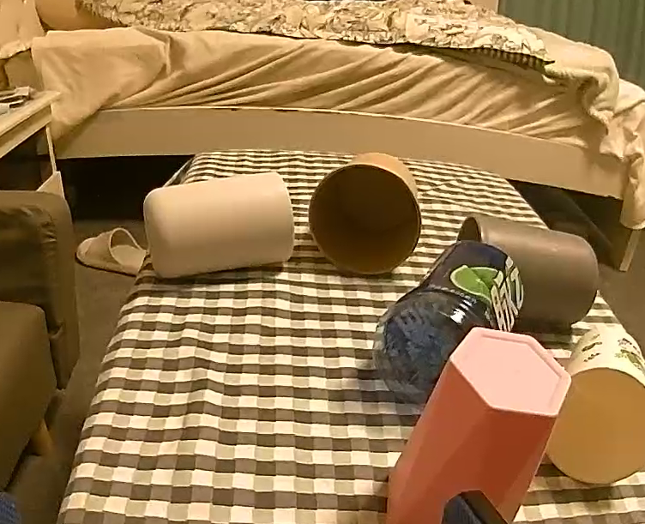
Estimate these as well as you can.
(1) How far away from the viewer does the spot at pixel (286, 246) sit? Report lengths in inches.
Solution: roughly 15.2 inches
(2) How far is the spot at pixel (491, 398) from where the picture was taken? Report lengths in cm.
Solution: roughly 17.5 centimeters
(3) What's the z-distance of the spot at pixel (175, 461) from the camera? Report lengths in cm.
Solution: roughly 24.1 centimeters
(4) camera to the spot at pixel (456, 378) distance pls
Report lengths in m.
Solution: roughly 0.186 meters
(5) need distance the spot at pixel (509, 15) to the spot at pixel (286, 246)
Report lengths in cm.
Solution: roughly 286.4 centimeters
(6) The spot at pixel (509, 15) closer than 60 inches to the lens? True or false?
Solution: false
